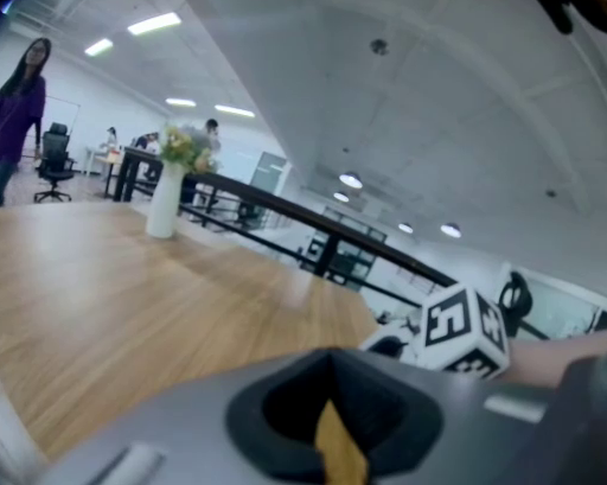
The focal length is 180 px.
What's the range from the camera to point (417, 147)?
3.16 m
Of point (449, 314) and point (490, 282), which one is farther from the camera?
point (490, 282)
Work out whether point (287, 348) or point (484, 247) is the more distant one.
point (484, 247)
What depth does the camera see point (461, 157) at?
2.67 m
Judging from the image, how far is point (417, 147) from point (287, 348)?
4.39 m
